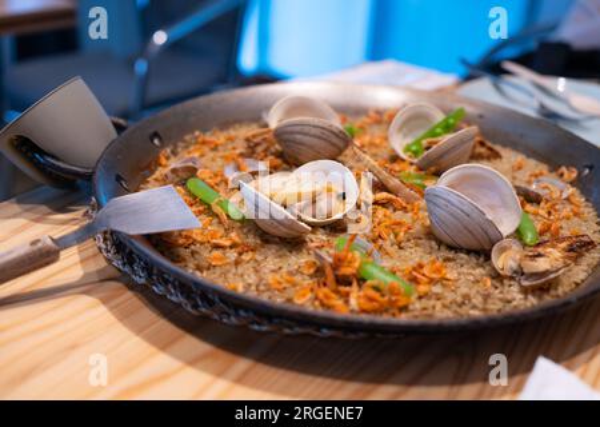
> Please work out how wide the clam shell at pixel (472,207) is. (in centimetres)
6.4 cm
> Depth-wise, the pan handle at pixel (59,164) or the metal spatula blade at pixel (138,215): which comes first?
the metal spatula blade
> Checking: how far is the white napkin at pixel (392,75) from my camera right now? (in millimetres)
1075 mm
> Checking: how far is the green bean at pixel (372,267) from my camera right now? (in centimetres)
56.6 cm
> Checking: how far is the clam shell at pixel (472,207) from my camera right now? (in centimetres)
58.3 cm
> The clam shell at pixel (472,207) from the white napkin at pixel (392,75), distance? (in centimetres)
51.7 cm
